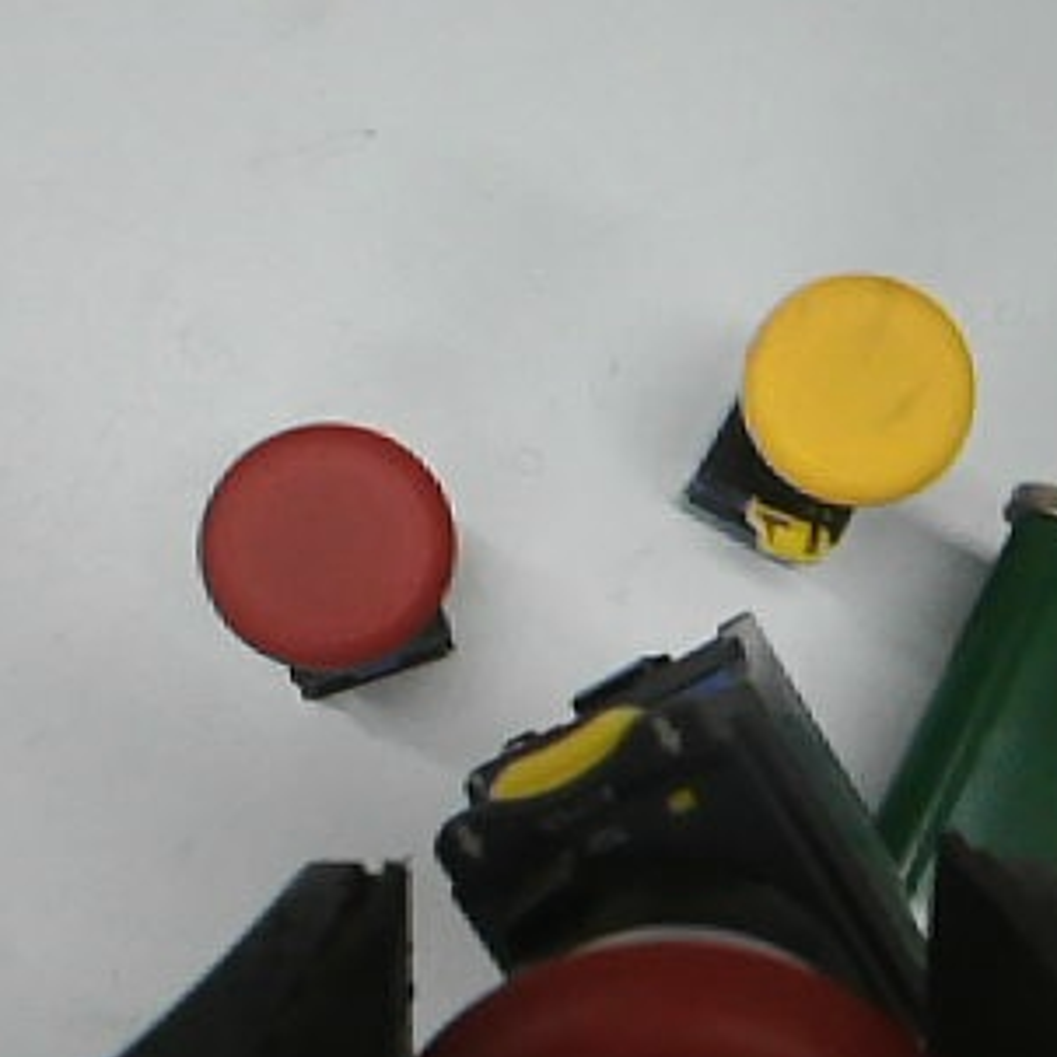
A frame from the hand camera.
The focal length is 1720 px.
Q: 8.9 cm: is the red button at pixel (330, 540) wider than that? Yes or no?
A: no
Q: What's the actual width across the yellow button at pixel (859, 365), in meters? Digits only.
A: 0.037
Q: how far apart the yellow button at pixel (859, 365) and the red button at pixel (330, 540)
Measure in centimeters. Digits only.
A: 8.8
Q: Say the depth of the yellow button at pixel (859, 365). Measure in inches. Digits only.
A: 10.9
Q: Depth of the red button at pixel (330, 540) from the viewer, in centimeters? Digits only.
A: 26.1
